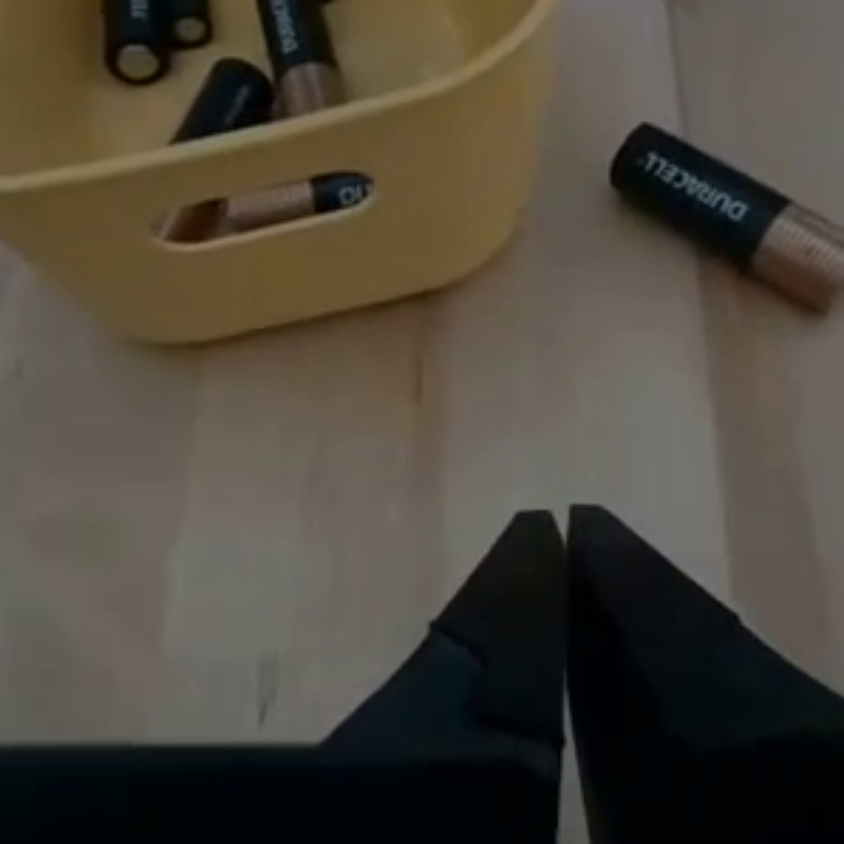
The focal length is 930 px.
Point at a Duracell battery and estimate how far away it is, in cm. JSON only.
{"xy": [686, 188], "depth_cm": 16.7}
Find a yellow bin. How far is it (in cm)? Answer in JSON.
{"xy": [63, 174], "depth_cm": 12.8}
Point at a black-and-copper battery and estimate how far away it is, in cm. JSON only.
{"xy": [140, 60], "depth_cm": 20.0}
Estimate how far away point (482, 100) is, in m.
0.132
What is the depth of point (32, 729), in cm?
14.6
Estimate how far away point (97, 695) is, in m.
0.147
